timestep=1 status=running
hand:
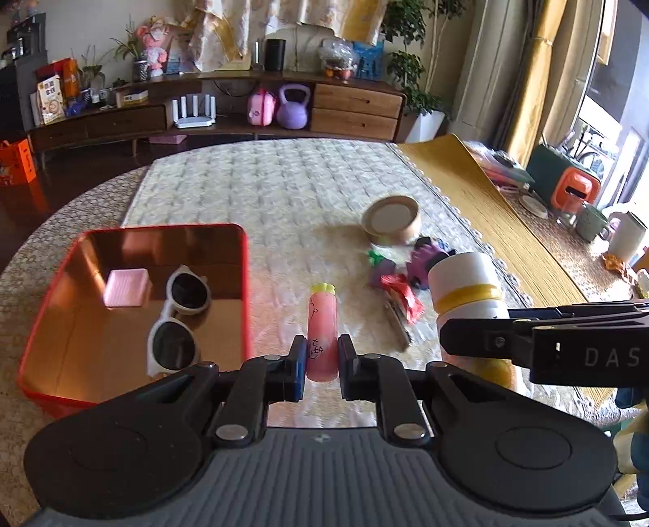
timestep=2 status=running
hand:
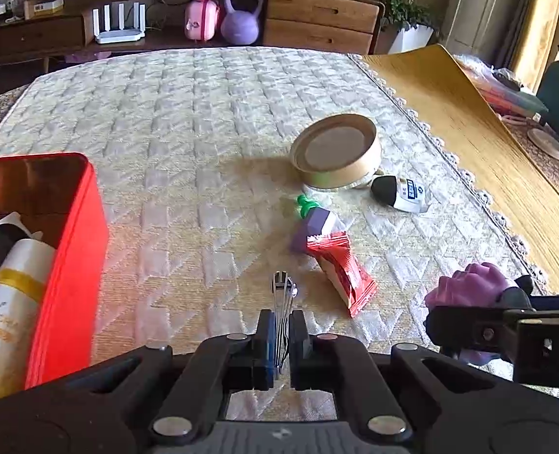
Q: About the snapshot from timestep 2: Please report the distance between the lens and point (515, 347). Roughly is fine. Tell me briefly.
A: 9 cm from the camera.
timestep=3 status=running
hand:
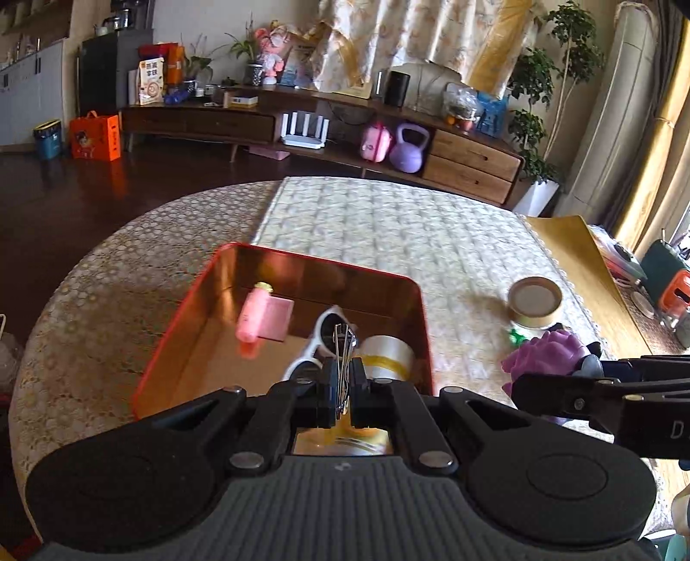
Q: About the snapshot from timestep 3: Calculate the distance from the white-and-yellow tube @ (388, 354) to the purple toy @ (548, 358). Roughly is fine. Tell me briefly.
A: About 12 cm.
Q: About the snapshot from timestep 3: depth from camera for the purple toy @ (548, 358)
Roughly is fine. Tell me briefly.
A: Around 13 cm.
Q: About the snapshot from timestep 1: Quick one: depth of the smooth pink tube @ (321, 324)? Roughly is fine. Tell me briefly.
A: 15 cm.
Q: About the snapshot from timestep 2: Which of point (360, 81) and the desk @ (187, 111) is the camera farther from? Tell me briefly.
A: Point (360, 81) is deeper.
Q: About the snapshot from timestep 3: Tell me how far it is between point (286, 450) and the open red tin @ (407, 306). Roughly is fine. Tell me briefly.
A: Approximately 23 cm.
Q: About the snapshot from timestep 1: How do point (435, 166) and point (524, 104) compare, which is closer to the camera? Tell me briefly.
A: I'd say point (435, 166).
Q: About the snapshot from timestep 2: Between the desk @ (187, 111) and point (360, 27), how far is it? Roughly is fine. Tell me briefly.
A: About 141 cm, straight-line.
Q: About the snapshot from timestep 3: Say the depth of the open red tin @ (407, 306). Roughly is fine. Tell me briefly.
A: Looks like 29 cm.
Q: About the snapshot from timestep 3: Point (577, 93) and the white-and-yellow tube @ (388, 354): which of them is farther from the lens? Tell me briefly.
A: Point (577, 93) is further.
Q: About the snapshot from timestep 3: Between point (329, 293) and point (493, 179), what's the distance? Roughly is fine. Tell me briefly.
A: 160 cm
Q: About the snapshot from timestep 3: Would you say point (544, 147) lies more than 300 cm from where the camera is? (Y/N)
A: N
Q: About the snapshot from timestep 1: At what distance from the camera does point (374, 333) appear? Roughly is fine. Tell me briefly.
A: About 28 cm.
